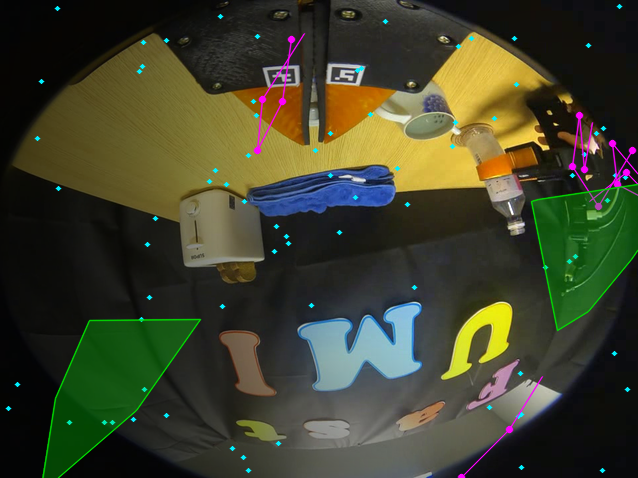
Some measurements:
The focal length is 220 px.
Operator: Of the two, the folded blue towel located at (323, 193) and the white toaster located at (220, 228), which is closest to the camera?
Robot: white toaster
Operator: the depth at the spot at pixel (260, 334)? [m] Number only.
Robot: 0.607
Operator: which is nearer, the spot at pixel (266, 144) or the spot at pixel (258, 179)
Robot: spot at pixel (266, 144)
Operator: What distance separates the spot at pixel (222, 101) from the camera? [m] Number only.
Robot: 0.153
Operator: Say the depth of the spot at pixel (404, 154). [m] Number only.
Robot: 0.350
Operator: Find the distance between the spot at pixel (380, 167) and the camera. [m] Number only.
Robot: 0.405
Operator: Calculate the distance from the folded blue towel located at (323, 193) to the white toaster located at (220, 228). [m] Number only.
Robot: 0.235
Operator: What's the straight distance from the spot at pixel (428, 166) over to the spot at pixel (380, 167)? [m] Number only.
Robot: 0.133
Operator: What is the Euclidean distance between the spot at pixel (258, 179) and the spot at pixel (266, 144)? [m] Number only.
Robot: 0.140
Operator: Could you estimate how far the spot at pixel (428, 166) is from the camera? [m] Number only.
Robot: 0.421
